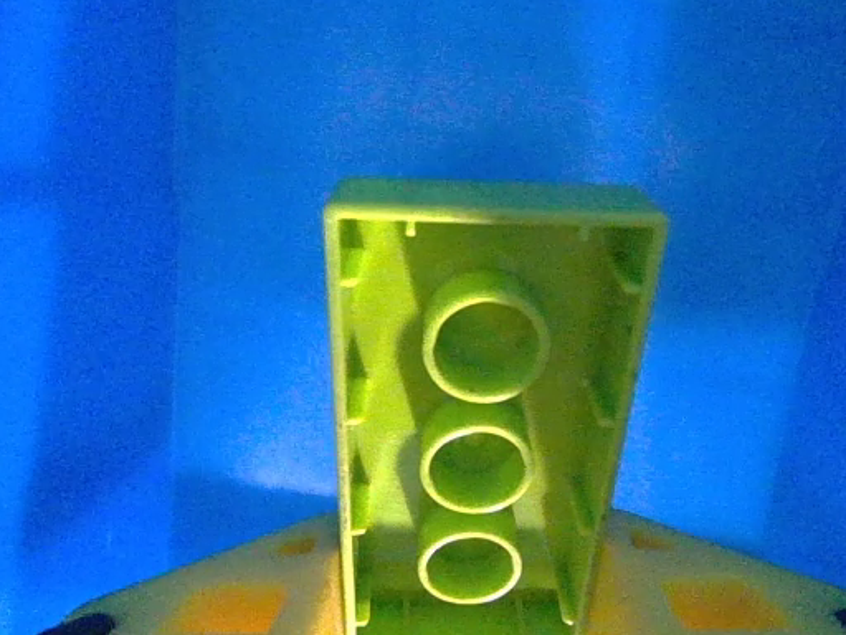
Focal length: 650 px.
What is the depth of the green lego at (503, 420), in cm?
7.2
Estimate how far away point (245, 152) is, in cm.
12.2
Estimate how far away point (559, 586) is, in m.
0.09
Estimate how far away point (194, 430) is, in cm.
13.2
